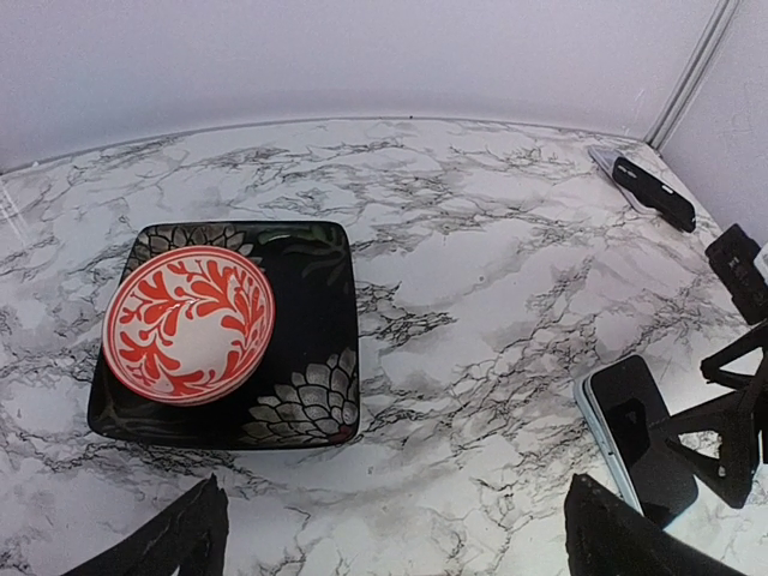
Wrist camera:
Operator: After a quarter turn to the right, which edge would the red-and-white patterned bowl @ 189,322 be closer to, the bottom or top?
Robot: top
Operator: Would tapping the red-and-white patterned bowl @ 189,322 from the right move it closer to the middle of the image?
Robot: no
